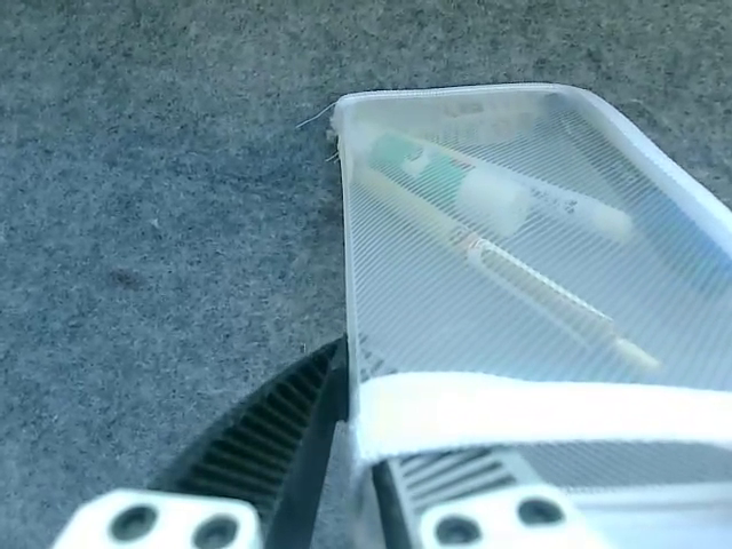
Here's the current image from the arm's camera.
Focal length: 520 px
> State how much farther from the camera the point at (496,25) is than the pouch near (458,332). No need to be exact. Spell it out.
Seven centimetres
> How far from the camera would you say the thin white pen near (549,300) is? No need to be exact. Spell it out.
Twenty-three centimetres
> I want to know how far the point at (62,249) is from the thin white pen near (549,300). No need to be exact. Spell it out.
Twenty-six centimetres
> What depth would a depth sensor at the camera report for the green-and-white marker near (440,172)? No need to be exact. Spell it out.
Twenty-six centimetres
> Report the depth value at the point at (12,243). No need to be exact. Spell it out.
Thirty centimetres
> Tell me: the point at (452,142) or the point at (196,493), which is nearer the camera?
The point at (196,493)
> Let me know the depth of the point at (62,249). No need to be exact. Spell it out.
Twenty-nine centimetres
